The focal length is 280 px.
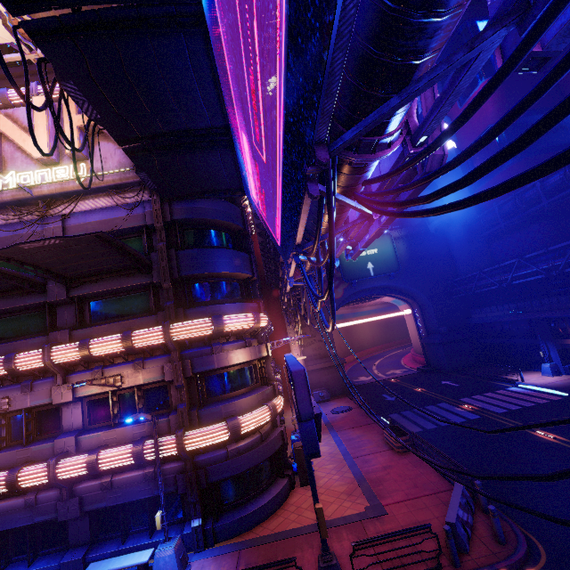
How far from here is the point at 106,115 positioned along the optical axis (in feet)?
29.3

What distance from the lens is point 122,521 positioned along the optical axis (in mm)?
12680

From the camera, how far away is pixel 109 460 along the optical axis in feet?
38.4

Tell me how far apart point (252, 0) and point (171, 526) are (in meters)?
17.5

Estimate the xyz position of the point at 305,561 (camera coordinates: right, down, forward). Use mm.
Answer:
(714, 9847, 10148)

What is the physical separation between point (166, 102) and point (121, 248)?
5.83 m

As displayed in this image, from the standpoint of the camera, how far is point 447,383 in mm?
30078

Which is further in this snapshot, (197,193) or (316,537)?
(197,193)

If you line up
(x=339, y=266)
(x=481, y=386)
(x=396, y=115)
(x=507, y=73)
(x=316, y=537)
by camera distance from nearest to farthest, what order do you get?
(x=507, y=73)
(x=396, y=115)
(x=316, y=537)
(x=481, y=386)
(x=339, y=266)

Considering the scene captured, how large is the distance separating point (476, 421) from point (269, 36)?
23.9m

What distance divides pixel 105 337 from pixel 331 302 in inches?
403

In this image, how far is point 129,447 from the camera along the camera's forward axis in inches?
468

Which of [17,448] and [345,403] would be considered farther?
[345,403]

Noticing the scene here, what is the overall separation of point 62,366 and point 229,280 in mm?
8434

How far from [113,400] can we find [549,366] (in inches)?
1314

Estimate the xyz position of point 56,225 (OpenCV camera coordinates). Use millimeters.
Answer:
(-11410, -2958, 14234)

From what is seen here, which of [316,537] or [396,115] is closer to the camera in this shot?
[396,115]

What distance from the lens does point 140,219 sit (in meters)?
14.5

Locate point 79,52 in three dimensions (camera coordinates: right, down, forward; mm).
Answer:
(-5118, -5784, 7105)

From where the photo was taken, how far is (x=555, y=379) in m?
23.9

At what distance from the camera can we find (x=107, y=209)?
14594 millimetres

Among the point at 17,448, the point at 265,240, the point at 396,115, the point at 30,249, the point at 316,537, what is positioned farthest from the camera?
the point at 265,240

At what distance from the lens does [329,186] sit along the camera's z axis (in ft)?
16.6
